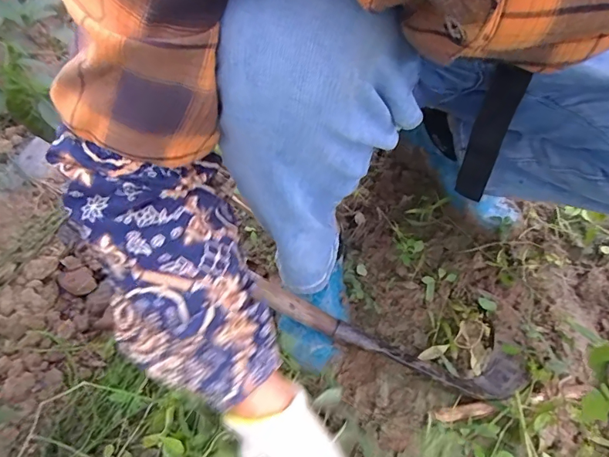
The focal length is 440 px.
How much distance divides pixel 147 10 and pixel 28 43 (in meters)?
0.37

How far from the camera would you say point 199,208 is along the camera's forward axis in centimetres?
31.8

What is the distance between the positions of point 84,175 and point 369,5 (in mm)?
202

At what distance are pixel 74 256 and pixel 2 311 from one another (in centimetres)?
10.7

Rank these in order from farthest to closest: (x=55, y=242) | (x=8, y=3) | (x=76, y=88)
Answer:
(x=55, y=242) → (x=8, y=3) → (x=76, y=88)

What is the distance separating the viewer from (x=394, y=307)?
579mm

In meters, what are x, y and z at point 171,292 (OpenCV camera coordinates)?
(-0.092, 0.044, 0.306)

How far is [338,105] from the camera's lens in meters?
0.24

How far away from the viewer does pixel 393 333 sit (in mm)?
559

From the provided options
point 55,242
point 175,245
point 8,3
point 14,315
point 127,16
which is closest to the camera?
point 127,16

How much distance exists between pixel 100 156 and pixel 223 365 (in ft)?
0.54

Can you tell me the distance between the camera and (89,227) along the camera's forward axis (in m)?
0.29

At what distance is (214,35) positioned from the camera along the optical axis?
0.22 metres

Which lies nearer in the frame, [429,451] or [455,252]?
[429,451]

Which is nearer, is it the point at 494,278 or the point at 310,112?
the point at 310,112

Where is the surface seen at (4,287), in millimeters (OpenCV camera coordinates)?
(-379, 75, 557)

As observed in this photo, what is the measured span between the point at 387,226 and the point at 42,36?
50.2 centimetres

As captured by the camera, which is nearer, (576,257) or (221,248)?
(221,248)

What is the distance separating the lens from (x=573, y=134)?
43.2 centimetres

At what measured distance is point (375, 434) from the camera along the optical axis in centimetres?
48.1

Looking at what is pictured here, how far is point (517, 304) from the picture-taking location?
599 mm

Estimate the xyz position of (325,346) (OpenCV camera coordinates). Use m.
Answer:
(0.024, 0.139, 0.518)

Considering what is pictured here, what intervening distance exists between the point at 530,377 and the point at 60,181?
72.4 centimetres
